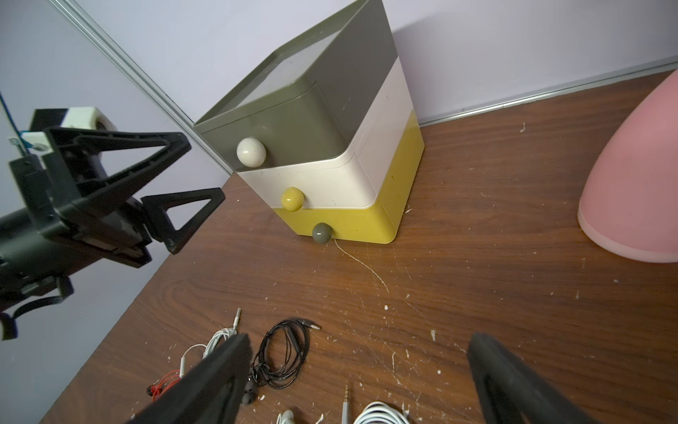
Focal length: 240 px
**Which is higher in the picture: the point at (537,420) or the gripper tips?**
In the picture, the gripper tips appear higher than the point at (537,420).

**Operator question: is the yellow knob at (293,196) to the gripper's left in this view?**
Yep.

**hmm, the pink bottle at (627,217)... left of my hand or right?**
The answer is right.

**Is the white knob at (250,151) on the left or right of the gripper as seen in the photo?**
Left.

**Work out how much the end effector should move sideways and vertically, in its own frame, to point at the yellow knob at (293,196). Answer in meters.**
You'd move 0.072 m to the left and 0.025 m down.

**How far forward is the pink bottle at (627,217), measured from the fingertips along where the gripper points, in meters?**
I'd say 0.103 m.

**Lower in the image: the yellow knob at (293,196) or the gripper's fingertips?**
In the image, the gripper's fingertips appear lower than the yellow knob at (293,196).

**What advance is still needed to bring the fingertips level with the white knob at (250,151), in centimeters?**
18.2 cm in the pointing direction.

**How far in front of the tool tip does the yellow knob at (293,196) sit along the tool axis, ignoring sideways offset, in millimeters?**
206 mm.

